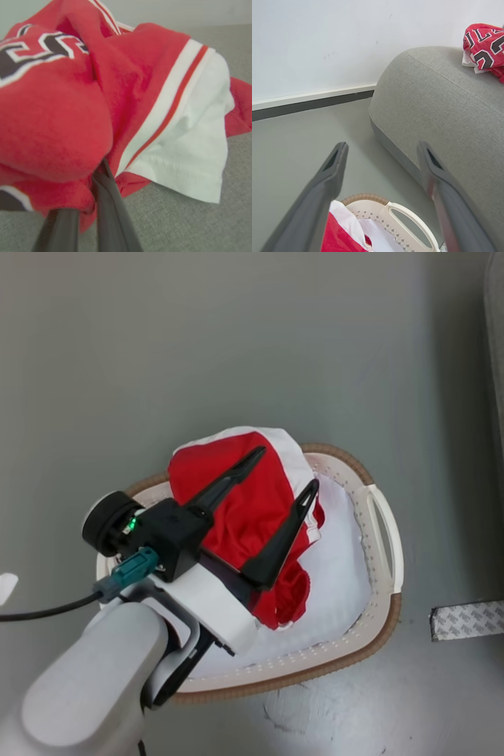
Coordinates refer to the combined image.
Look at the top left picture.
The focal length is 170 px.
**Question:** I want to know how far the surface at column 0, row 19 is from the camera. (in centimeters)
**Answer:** 33.2 centimeters

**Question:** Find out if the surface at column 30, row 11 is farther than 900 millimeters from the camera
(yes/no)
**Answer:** no

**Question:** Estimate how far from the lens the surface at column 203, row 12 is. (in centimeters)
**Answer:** 57.9 centimeters

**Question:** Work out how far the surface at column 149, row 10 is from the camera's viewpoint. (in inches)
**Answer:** 19.2 inches

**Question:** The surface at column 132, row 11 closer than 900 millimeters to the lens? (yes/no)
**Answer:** yes

